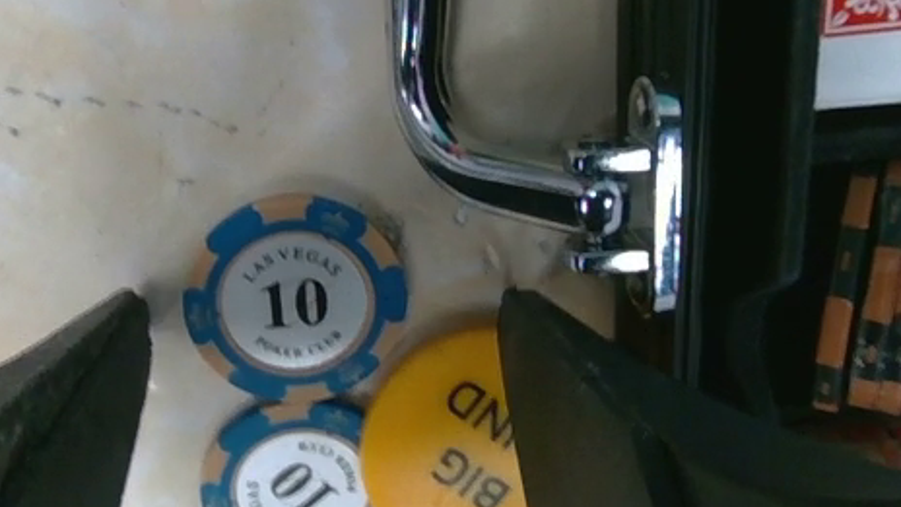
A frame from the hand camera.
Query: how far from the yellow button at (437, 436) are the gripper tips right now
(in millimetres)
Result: 33 mm
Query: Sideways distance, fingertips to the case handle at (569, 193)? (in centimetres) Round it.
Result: right: 4 cm
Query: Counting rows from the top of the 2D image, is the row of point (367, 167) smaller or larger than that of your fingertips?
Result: smaller
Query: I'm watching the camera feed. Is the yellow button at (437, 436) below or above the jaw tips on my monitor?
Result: below
